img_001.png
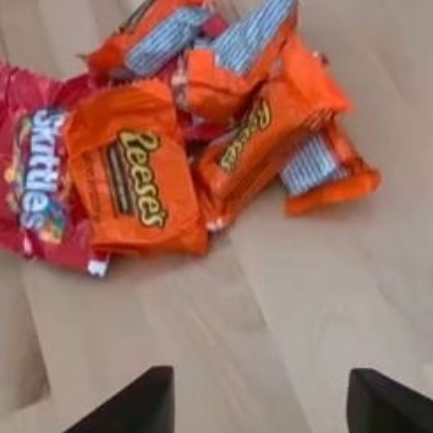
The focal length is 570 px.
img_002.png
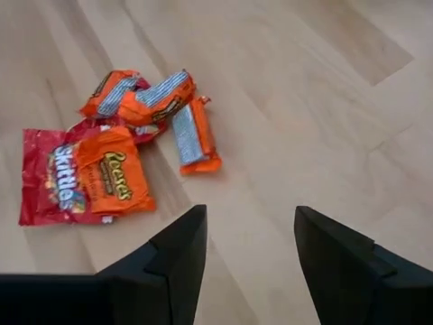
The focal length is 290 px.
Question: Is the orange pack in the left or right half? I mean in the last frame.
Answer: Left

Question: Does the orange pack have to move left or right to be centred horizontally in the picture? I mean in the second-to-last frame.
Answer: Right

